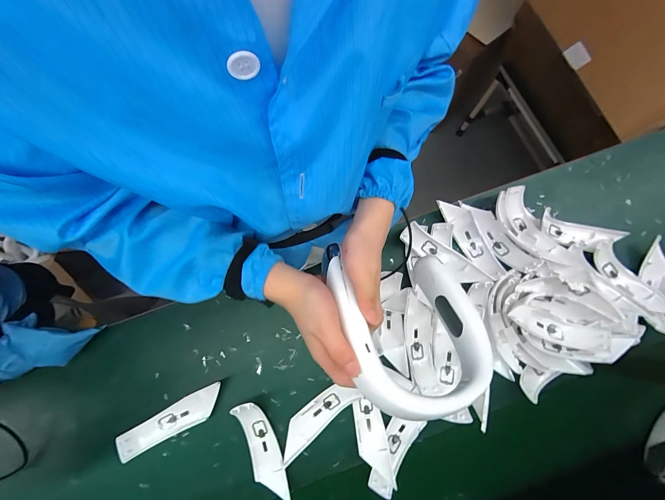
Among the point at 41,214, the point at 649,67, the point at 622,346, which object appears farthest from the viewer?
the point at 649,67

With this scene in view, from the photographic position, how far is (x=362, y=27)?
0.181 metres

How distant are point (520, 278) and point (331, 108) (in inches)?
19.56

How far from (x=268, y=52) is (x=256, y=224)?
153 mm

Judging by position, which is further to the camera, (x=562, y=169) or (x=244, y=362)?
(x=562, y=169)

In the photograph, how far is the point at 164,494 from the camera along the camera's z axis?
0.508 metres

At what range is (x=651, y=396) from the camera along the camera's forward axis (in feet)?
2.414

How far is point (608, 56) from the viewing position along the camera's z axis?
28.14 inches

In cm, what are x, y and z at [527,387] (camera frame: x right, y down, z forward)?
(34.6, 24.5, 51.1)

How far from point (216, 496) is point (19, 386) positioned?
0.434 metres

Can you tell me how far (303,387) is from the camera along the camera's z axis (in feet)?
1.766

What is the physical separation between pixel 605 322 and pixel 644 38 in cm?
68.2

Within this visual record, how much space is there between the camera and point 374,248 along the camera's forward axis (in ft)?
0.964

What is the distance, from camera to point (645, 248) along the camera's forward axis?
57.8cm

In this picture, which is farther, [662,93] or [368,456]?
[662,93]

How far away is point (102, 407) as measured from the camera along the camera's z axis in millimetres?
554

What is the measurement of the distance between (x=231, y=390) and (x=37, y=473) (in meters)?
0.381

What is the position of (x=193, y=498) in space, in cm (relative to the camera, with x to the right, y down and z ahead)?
(-24.4, 43.7, 50.6)

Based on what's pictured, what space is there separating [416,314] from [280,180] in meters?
0.392

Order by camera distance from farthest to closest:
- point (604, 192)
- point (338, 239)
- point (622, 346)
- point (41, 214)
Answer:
point (604, 192)
point (622, 346)
point (338, 239)
point (41, 214)

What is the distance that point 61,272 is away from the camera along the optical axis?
119.0cm

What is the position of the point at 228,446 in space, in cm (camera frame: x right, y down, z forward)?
(-18.8, 35.5, 51.9)

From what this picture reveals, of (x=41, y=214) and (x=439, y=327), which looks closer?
(x=41, y=214)
